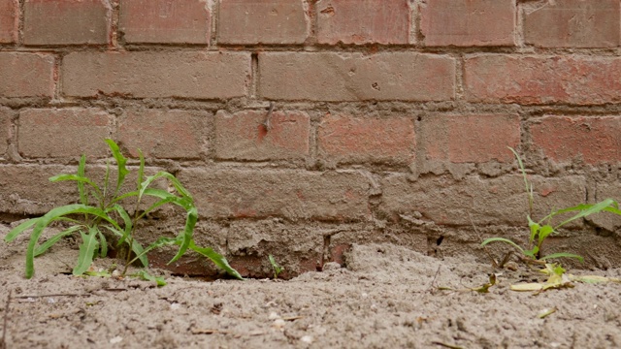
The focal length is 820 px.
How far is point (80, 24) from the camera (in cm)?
101.7
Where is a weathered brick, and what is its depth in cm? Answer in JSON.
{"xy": [479, 199], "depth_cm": 99.4}
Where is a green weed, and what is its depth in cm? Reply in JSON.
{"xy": [115, 217], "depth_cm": 100.3}
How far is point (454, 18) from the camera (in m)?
1.003
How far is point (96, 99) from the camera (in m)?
1.019
